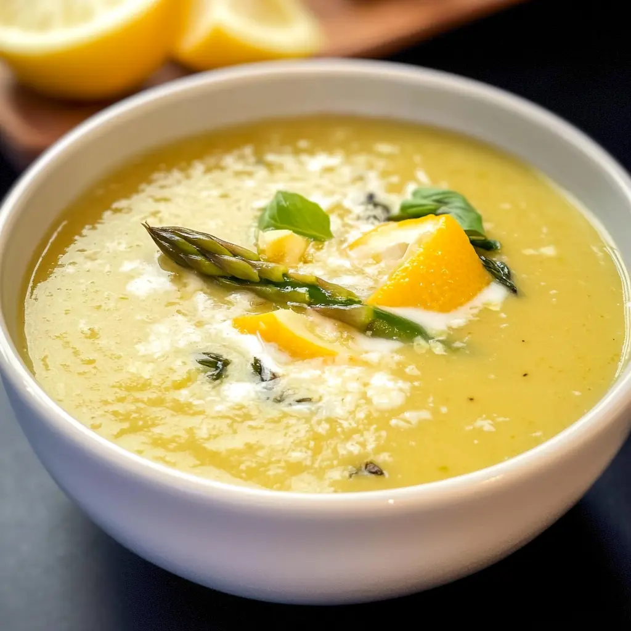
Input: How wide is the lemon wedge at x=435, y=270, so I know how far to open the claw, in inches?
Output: I'd put it at 1.0 inches.
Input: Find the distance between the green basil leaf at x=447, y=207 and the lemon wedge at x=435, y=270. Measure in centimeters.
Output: Around 3.1 centimeters.
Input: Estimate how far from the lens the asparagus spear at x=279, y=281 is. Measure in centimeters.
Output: About 30.1 centimeters from the camera.
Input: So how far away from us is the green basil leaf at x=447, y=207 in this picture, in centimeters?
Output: I'd say 32.1 centimeters.
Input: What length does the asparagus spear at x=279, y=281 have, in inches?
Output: 2.8 inches end to end.
